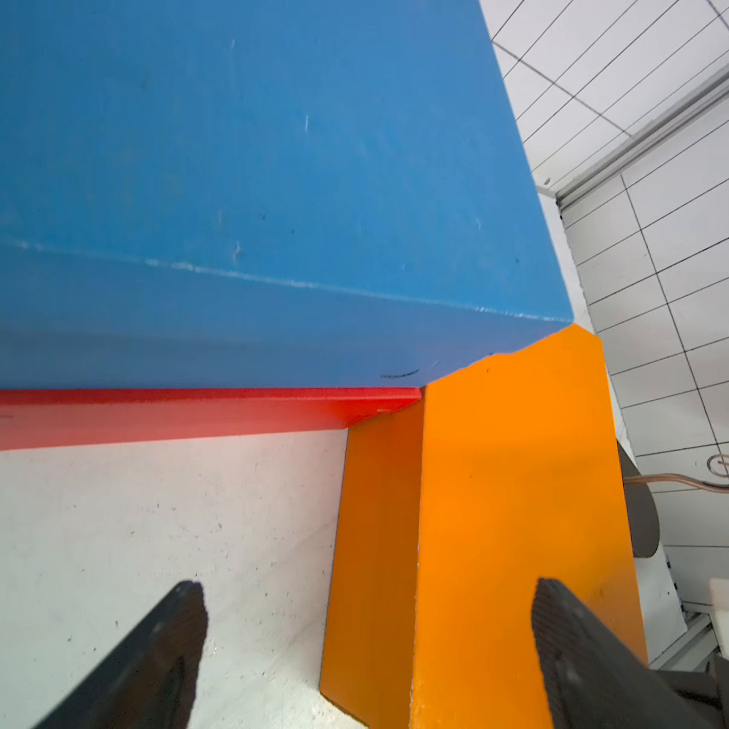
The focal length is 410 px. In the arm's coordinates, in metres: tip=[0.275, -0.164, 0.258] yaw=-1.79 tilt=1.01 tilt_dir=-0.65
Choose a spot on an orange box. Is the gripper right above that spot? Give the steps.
Orange box: at (513, 506)
Going straight down, the gripper lands at: (156, 567)
Error right in the image ~ 0.226 m
Error up in the image ~ 0.040 m
Image right, in the arm's axes = (cos(yaw), sin(yaw)) = (cos(-1.79), sin(-1.79)) = (-0.217, -0.976)
Image up, in the arm's axes = (-sin(yaw), cos(yaw)) = (0.976, -0.217)
Move = error right * image right + error up * image up = 0.226 * (-0.217, -0.976) + 0.040 * (0.976, -0.217) = (-0.010, -0.229) m
Target = tip + move = (0.275, -0.164) + (-0.010, -0.229) = (0.265, -0.393) m
Length of the move = sqrt((-0.010)**2 + (-0.229)**2) = 0.229 m
Lined up (within 0.02 m)? 0.229 >= 0.02, so no
